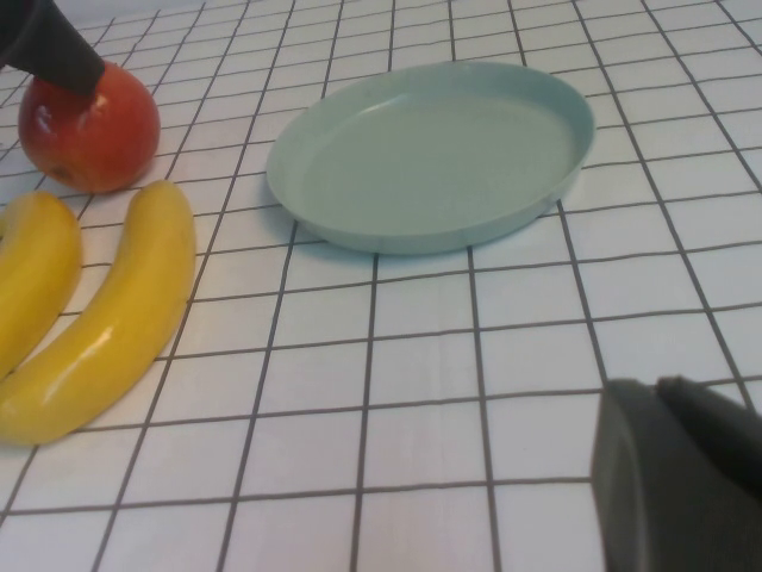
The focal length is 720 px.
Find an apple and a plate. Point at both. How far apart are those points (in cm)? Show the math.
Apple: at (97, 142), depth ≈ 48.8 cm
Plate: at (437, 157), depth ≈ 48.6 cm
Gap across the image ≈ 22.8 cm
Depth gap = 48.8 − 48.6 = 0.2 cm
Straight-line distance = √(gap across the image² + depth gap²) = √(22.8² + 0.2²) = 22.8 cm
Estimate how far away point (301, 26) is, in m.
0.744
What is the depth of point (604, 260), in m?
0.379
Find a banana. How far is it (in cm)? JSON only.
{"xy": [104, 352], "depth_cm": 34.2}
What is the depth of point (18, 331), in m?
0.384
